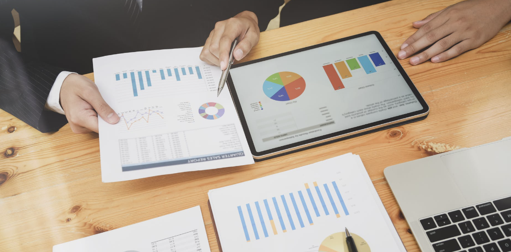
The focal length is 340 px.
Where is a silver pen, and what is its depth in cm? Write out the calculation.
Position in the image: (227, 69)
Endpoints: (217, 96), (236, 38)
Apparent size = √((236 − 217)² + (96 − 38)²) = 61 px
Physical size ≈ 9.3 cm
Depth = focal length × physical size / apparent size = 340 × 9.3 / 61 = 51.8 cm
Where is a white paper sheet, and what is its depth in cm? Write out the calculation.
Position in the image: (165, 116)
Endpoints: (96, 84), (249, 152)
Apparent size = √((249 − 96)² + (152 − 84)²) = 167 px
Physical size ≈ 24.0 cm
Depth = focal length × physical size / apparent size = 340 × 24.0 / 167 = 48.9 cm
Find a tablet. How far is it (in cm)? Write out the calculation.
Position in the image: (322, 94)
Endpoints: (236, 108), (411, 82)
Apparent size = √((411 − 236)² + (108 − 82)²) = 177 px
Physical size ≈ 26.9 cm
Depth = focal length × physical size / apparent size = 340 × 26.9 / 177 = 51.7 cm
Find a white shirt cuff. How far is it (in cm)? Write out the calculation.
Position in the image: (57, 93)
Endpoints: (51, 110), (63, 71)
Apparent size = √((63 − 51)² + (110 − 71)²) = 41 px
Physical size ≈ 6.3 cm
Depth = focal length × physical size / apparent size = 340 × 6.3 / 41 = 52.2 cm
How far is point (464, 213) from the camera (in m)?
0.417
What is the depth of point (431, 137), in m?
0.491
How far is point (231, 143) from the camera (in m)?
0.476
